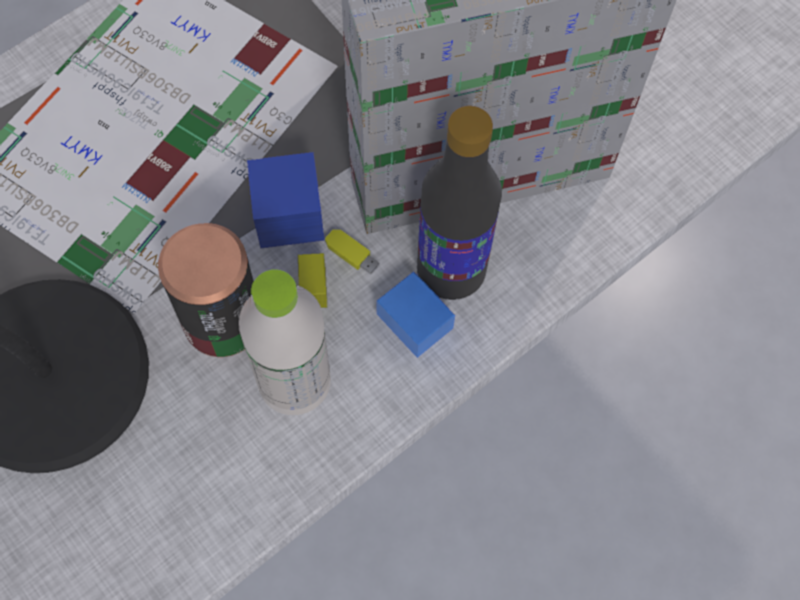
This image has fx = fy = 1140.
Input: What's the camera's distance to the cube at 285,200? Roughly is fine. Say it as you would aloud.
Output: Nine hundred thirty-three millimetres
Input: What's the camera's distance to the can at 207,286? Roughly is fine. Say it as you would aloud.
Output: Eight hundred thirty-one millimetres
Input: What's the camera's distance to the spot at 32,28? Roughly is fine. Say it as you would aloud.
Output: One thousand eight hundred ten millimetres
